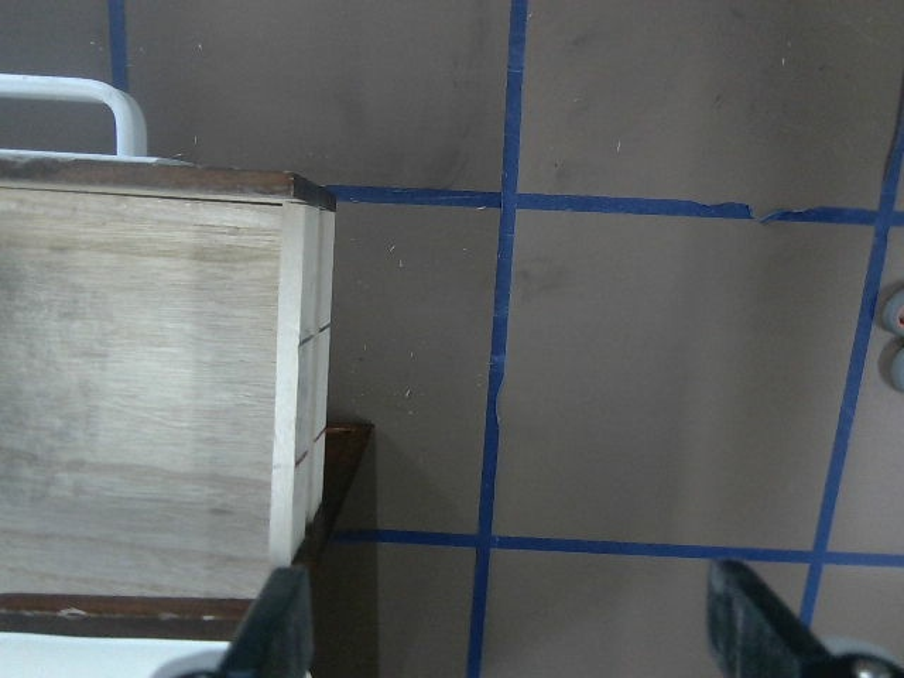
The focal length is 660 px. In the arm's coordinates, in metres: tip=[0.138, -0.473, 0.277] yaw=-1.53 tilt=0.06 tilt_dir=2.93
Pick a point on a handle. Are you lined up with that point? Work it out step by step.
Handle: at (45, 88)
Going straight down, the gripper lands at: (482, 361)
Offset right in the picture ≈ -0.177 m
Offset up in the picture ≈ 0.144 m
Picture right, in the arm's axes = (cos(yaw), sin(yaw)) = (cos(-1.53), sin(-1.53)) = (0.041, -0.999)
Picture up, in the arm's axes = (-sin(yaw), cos(yaw)) = (0.999, 0.041)
Move = offset right × picture right + offset up × picture up = -0.177 × (0.041, -0.999) + 0.144 × (0.999, 0.041) = (0.137, 0.183) m
Goal = tip + move = (0.138, -0.473) + (0.137, 0.183) = (0.275, -0.290) m
Length of the move = √(0.137² + 0.183²) = 0.229 m
Lined up (within 0.02 m)? 0.229 ≥ 0.02, so no
